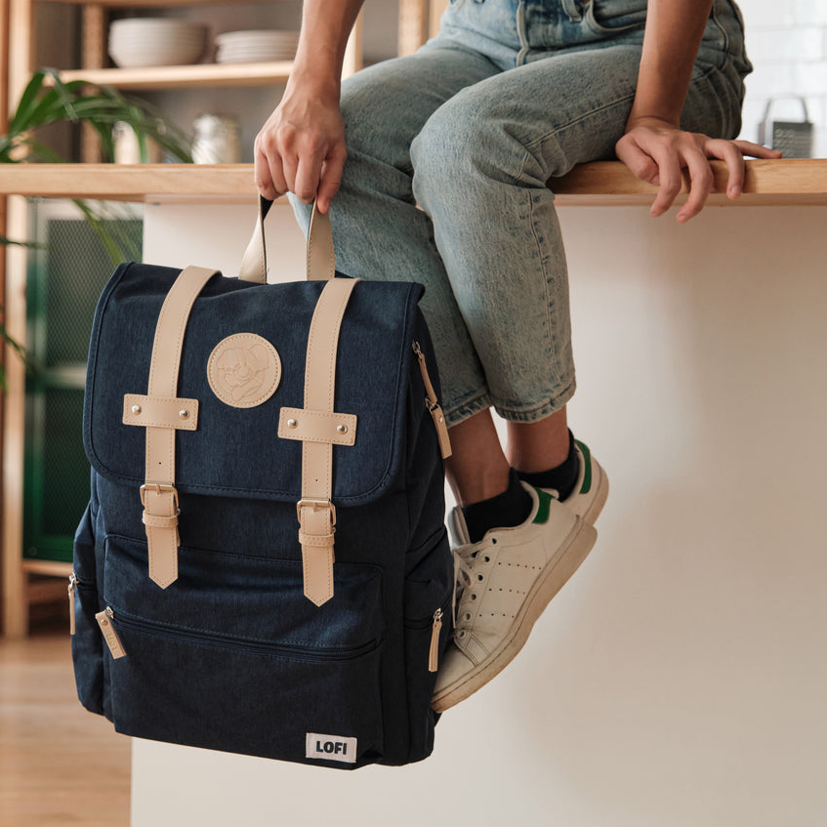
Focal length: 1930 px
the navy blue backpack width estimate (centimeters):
36
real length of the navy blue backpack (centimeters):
54
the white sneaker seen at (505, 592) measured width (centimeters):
10
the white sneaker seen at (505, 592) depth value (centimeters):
198
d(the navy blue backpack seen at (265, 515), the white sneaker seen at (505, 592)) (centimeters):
27
